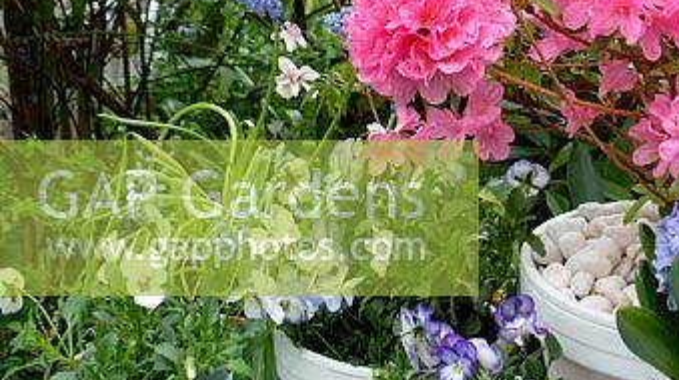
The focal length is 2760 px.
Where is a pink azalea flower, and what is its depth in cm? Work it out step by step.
Location: (425, 25)
Edge pixels: (347, 43), (509, 5)
Apparent size = √((509 − 347)² + (43 − 5)²) = 166 px
True size ≈ 7.8 cm
Distance = focal length × true size ÷ apparent size = 2760 × 7.8 ÷ 166 = 129.7 cm
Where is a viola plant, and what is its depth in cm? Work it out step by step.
Location: (137, 351)
Edge pixels: (39, 353), (249, 347)
Apparent size = √((249 − 39)² + (353 − 347)²) = 210 px
True size ≈ 10.8 cm
Distance = focal length × true size ÷ apparent size = 2760 × 10.8 ÷ 210 = 141.9 cm
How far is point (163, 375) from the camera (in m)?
1.410
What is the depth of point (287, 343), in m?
1.427
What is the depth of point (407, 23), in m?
1.277
